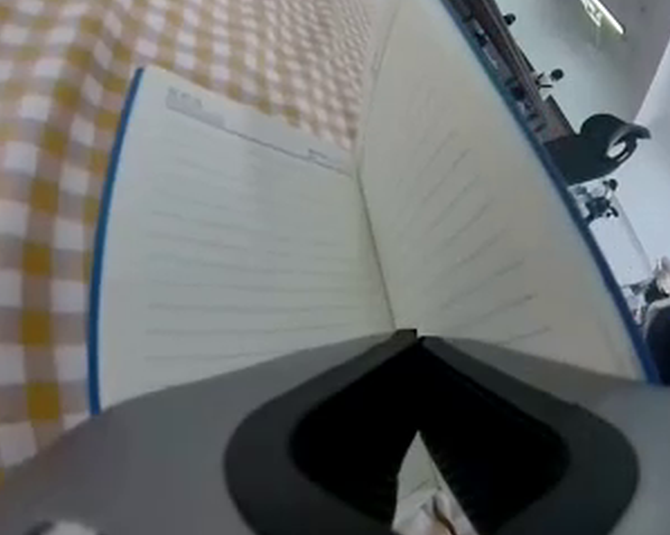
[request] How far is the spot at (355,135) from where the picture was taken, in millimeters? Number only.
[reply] 253
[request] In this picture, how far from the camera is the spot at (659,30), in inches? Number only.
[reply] 57.2
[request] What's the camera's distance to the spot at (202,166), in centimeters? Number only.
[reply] 15.4
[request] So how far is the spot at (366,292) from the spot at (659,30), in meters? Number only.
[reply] 3.383
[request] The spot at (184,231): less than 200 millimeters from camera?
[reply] yes
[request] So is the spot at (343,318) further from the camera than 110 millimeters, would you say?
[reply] yes
